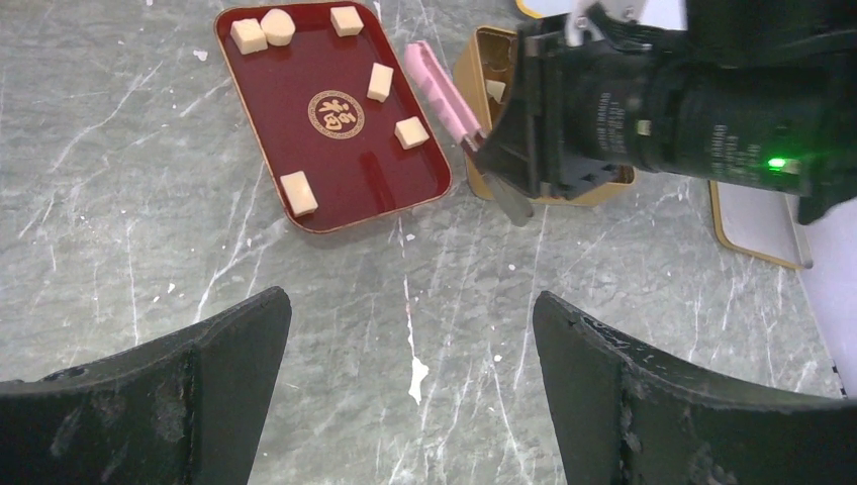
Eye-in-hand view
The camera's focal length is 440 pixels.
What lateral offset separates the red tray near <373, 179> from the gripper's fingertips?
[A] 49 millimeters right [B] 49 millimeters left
B
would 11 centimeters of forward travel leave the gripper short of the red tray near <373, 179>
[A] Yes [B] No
A
